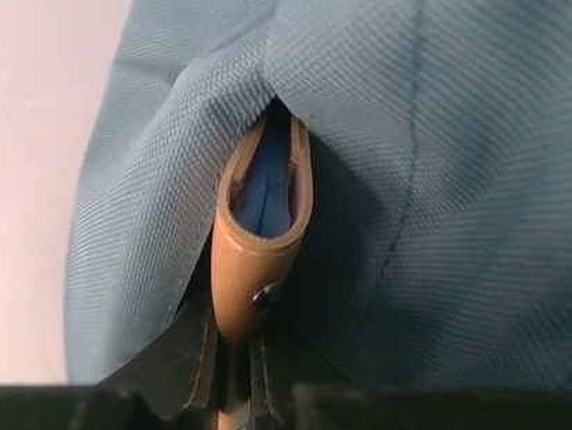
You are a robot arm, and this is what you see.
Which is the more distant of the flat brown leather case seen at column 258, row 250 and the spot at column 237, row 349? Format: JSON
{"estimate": "spot at column 237, row 349"}
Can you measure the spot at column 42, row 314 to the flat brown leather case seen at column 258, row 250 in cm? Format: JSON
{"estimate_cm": 66.6}
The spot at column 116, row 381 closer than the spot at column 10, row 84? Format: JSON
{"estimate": true}
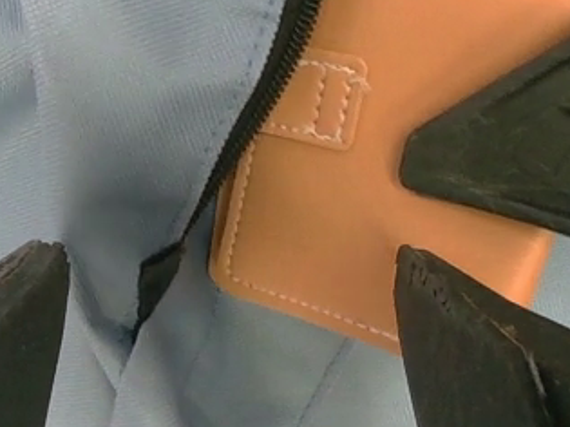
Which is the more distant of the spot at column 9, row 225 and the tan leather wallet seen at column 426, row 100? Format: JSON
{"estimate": "spot at column 9, row 225"}
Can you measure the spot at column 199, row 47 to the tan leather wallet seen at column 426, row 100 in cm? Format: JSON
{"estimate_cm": 5.0}
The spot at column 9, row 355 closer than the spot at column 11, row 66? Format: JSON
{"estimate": true}
